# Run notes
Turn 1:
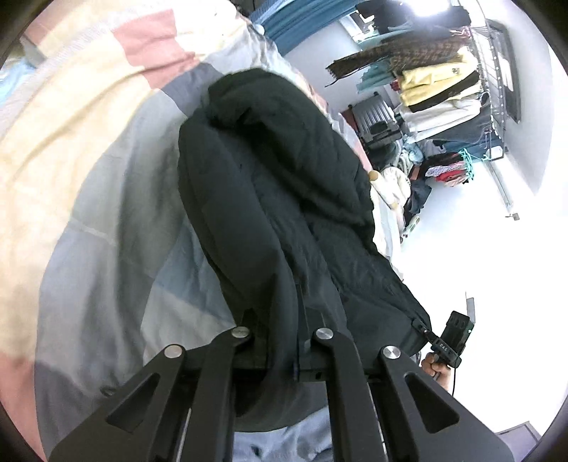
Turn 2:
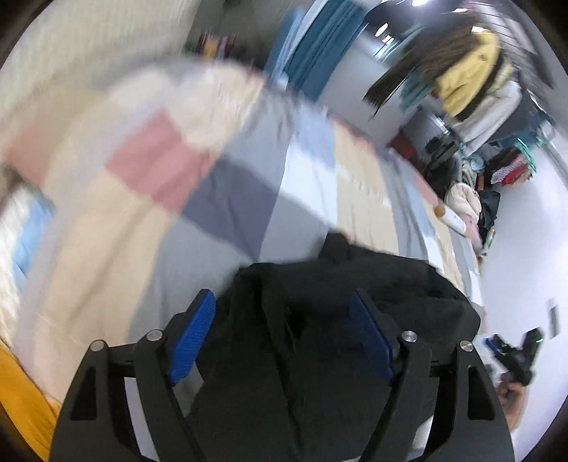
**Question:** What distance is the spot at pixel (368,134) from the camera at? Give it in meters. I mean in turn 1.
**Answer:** Maybe 1.87 m.

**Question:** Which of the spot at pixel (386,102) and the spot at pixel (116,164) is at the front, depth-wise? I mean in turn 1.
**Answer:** It looks like the spot at pixel (116,164) is nearer.

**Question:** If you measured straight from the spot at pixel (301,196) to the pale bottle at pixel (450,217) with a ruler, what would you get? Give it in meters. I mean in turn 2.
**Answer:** They're about 0.85 m apart.

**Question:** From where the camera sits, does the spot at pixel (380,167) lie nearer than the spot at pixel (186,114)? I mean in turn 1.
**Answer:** No.

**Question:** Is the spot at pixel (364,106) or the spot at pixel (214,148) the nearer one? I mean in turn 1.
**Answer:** The spot at pixel (214,148) is nearer the lens.

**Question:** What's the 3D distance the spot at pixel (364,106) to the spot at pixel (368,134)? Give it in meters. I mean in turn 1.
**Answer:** It comes to 0.44 m.

